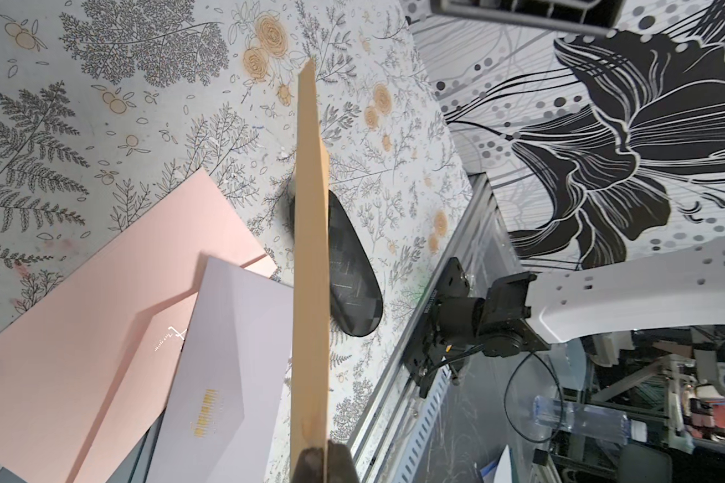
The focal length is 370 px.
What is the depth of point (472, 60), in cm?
61.9
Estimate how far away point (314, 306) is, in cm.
9.3
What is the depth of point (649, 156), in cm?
56.8
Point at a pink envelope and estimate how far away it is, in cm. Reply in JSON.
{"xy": [55, 401], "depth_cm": 23.7}
